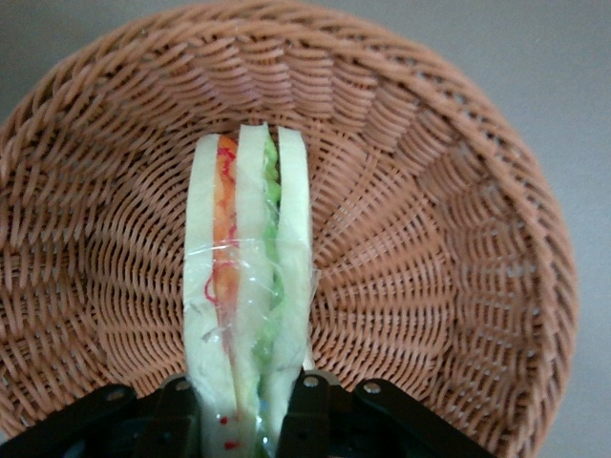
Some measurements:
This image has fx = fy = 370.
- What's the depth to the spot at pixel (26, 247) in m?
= 0.192
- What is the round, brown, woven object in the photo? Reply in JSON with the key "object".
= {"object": "wicker basket"}
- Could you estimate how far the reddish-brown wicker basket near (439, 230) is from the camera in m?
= 0.201
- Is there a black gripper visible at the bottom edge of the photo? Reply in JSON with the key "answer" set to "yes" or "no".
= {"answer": "yes"}
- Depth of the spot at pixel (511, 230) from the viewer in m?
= 0.163
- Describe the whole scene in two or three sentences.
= A round, brown wicker basket sits on a plain grey surface, seen from above. A white-bread sandwich in clear wrapping, with orange-red and green fillings, is in front of the basket's interior. The black jaws of a gripper are at the bottom of the view, on either side of the sandwich.
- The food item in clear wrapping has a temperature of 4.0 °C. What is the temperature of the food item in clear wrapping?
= Its temperature is 4.0 °C.
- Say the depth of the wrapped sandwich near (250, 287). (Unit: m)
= 0.127
